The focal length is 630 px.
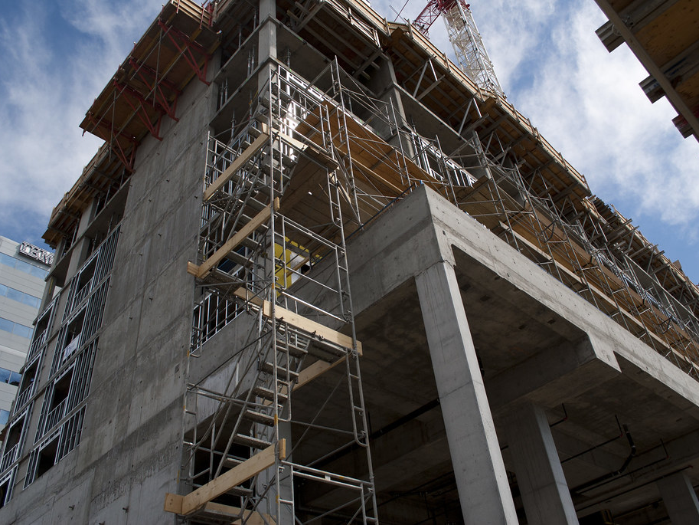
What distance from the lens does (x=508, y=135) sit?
94.3 feet

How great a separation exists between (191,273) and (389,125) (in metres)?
10.1

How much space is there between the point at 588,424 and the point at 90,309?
63.5 feet

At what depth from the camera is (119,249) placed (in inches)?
999

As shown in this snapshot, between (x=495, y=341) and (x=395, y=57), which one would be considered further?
(x=395, y=57)

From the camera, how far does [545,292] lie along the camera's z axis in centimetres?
1390

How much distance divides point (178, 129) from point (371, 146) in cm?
1114

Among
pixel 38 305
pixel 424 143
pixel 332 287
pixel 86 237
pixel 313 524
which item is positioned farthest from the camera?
pixel 38 305

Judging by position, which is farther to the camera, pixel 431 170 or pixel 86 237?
pixel 86 237

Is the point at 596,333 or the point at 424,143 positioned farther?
the point at 424,143

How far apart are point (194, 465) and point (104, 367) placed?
885cm

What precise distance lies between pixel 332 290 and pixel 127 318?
11.2m

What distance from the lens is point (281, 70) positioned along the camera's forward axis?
20.6 m

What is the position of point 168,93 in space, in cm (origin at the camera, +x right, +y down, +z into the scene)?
(-791, -735, 2743)

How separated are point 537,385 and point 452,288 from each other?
5199 millimetres

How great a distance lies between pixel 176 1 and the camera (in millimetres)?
25102

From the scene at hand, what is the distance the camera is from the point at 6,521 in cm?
2302

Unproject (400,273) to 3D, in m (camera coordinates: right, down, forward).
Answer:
(0.99, 0.21, 12.25)

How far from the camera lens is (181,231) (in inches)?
811

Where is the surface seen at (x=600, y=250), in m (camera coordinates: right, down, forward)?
(10.26, -0.50, 25.47)

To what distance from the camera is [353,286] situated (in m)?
13.3

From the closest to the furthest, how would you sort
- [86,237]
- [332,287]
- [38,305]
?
1. [332,287]
2. [86,237]
3. [38,305]

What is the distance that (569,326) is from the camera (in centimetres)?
1422
